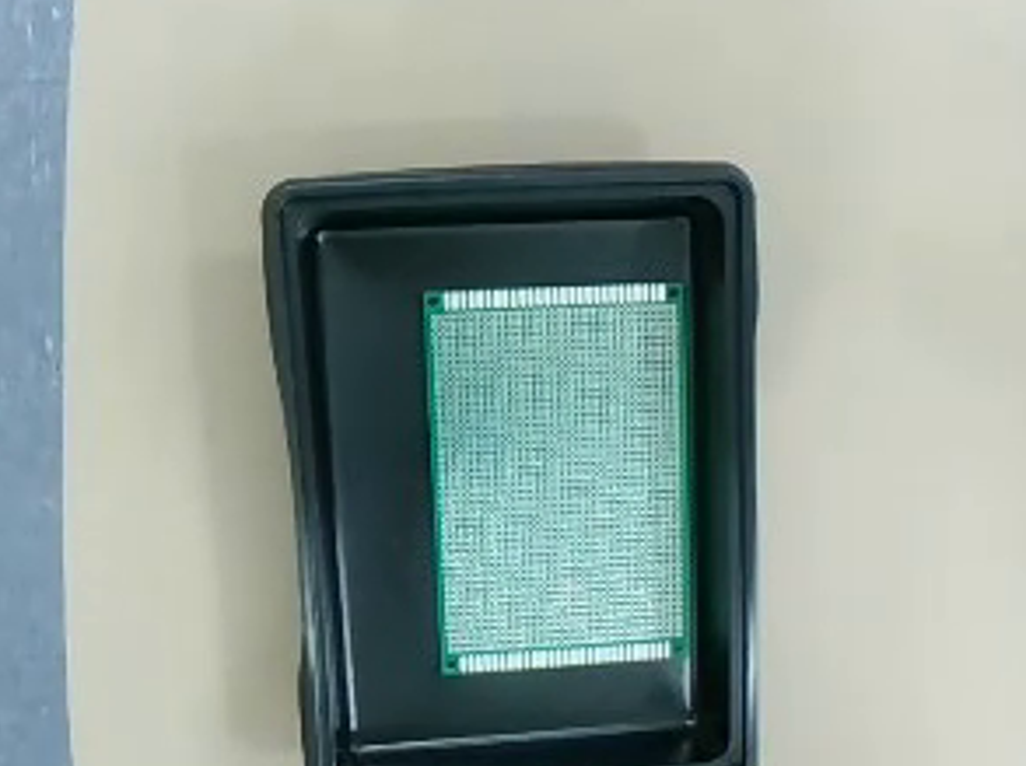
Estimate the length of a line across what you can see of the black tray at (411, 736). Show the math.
Actual size ≈ 13.3 cm
Edges: (294, 502), (755, 473)
Size in the image = √((755 - 294)² + (502 - 473)²) = 462 px
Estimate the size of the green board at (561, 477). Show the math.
Actual size ≈ 11.9 cm
Edges: (555, 290), (568, 667)
Size in the image = √((568 - 555)² + (667 - 290)²) = 377 px
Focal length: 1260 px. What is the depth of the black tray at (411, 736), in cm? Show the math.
Distance = focal length × actual size / size in the image = 1260 × 13.3 / 462 = 36.3 cm
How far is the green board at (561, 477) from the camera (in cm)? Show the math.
Distance = focal length × actual size / size in the image = 1260 × 11.9 / 377 = 39.8 cm
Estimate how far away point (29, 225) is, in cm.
119.5
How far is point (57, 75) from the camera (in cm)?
116.5
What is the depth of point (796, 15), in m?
0.368
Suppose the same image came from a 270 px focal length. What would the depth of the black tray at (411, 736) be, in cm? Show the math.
Distance = focal length × actual size / size in the image = 270 × 13.3 / 462 = 7.8 cm
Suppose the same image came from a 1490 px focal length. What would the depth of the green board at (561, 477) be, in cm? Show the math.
Distance = focal length × actual size / size in the image = 1490 × 11.9 / 377 = 47.0 cm
